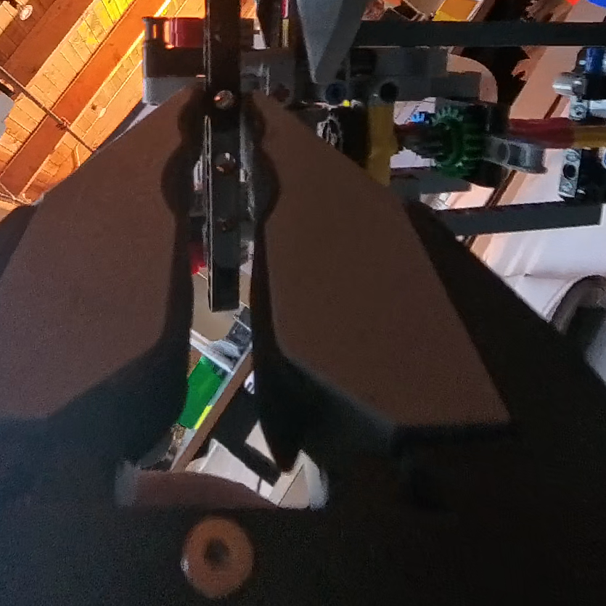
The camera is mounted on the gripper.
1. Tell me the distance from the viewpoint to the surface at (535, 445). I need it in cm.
Approximately 7.2 cm.
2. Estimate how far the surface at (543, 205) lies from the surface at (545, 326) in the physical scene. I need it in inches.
Roughly 5.5 in in a straight line.
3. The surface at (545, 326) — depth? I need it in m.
0.083 m, roughly.
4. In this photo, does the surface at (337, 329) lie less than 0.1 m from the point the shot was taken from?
yes
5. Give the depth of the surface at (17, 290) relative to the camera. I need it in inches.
About 3.1 in from the camera.
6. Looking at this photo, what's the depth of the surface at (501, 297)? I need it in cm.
Maybe 8.6 cm.
